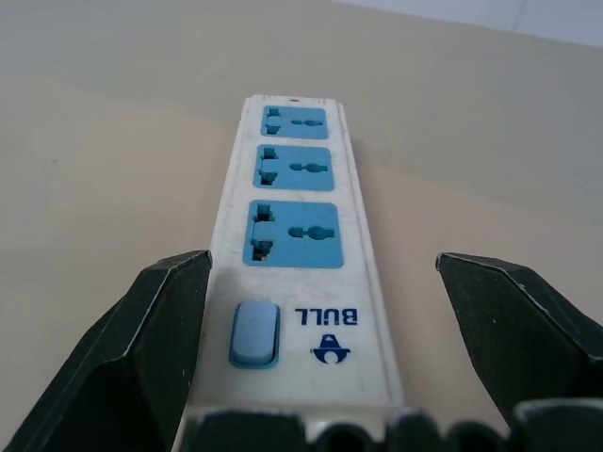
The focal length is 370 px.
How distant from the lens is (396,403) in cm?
8.4

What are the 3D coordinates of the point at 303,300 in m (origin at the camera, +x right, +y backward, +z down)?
(0.002, -0.107, 0.022)

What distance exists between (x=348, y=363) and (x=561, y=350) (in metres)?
0.047

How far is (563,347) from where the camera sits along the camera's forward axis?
6.0 centimetres

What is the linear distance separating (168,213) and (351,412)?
12.0 centimetres

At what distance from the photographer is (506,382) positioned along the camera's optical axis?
0.242ft

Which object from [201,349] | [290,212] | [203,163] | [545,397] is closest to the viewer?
[545,397]

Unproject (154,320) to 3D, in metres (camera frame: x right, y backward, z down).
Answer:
(-0.025, -0.064, 0.016)

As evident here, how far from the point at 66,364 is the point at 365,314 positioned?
0.072 m

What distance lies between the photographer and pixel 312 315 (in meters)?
0.103

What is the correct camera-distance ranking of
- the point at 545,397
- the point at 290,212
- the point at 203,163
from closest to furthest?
1. the point at 545,397
2. the point at 290,212
3. the point at 203,163

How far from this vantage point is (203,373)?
3.32 inches

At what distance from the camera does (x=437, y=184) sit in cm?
19.6

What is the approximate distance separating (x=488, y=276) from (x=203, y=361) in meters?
0.067

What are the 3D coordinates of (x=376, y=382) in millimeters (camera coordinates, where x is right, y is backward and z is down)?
(19, -89, 38)

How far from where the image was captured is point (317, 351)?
0.095 metres

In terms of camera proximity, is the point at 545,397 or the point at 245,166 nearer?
the point at 545,397

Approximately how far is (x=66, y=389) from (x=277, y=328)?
0.053 metres

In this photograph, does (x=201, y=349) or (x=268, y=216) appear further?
(x=268, y=216)

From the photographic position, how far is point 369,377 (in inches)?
3.57

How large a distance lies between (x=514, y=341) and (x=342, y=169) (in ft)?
0.333

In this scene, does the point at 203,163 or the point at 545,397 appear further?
the point at 203,163

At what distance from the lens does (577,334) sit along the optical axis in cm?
6.0
